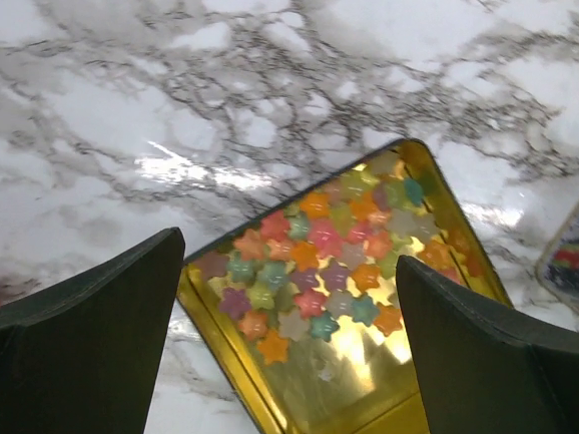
Judging by eye, the surface at (535, 100) is 285 mm from the camera.
Straight-line distance, the surface at (74, 97) to the surface at (376, 352): 272 mm.
Going straight from the surface at (464, 127) to the surface at (535, 100) covers 60 mm.
